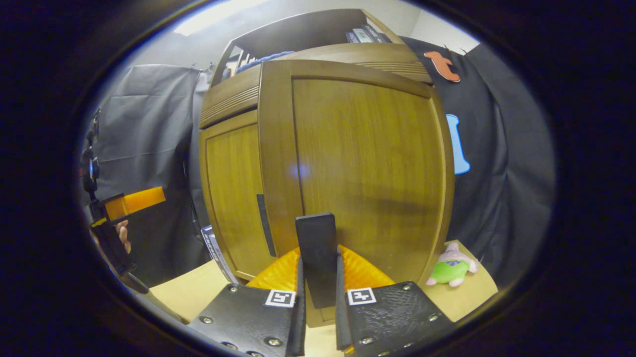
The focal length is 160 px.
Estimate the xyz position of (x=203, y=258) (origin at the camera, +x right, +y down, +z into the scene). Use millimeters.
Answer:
(-600, 452, 578)

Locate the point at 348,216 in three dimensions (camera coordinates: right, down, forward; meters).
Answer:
(0.031, 0.041, 0.160)

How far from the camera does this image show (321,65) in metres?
0.139

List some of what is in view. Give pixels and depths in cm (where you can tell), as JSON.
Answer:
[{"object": "table", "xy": [467, 297]}, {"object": "plush toy", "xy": [450, 270]}, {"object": "shoe cabinet", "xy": [348, 163], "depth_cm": 15.6}]

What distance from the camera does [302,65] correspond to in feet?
0.449

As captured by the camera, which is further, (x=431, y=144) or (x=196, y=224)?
(x=196, y=224)

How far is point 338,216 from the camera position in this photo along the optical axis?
0.523 ft

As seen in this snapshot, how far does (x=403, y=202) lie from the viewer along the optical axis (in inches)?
6.64

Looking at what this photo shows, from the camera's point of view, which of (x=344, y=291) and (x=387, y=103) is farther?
(x=387, y=103)

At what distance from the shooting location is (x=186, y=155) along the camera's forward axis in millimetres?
591

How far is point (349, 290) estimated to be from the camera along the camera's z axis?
69 millimetres

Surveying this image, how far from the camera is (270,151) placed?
0.143 meters

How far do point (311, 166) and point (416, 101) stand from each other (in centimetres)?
17.3

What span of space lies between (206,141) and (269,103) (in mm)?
199

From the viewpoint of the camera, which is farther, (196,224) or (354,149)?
(196,224)

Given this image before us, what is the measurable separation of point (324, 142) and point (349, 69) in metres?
0.113

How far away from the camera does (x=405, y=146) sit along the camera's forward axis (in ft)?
0.531

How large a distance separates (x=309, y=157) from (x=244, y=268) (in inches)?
13.88
